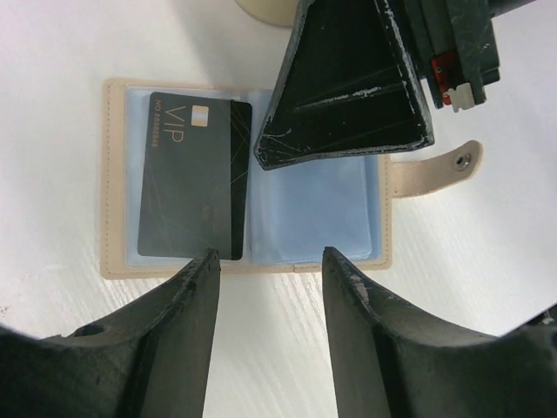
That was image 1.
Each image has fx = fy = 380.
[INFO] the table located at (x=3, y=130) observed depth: 189 mm
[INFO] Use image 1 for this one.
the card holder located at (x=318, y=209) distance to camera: 207 mm
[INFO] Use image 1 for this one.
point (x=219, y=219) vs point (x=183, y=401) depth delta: 113 mm
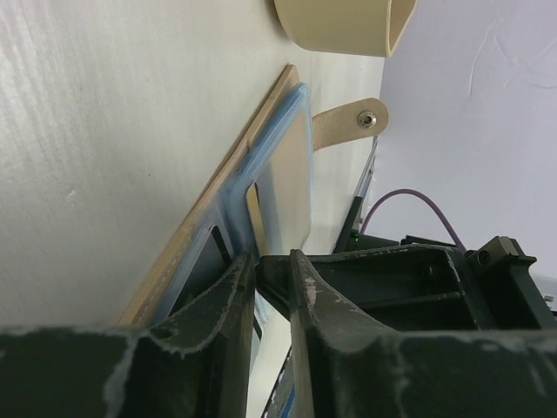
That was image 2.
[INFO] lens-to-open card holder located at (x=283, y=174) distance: 162 mm
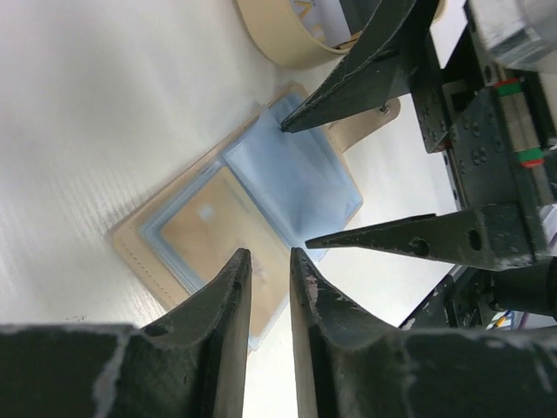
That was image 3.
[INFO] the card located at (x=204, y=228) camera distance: 199 mm
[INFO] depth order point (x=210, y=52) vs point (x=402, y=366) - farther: point (x=210, y=52)
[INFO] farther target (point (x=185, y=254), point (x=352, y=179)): point (x=352, y=179)
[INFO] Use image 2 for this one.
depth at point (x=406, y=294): 161 mm
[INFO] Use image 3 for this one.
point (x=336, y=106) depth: 211 mm
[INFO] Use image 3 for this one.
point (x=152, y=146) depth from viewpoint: 190 mm
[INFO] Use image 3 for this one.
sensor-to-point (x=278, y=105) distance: 235 mm
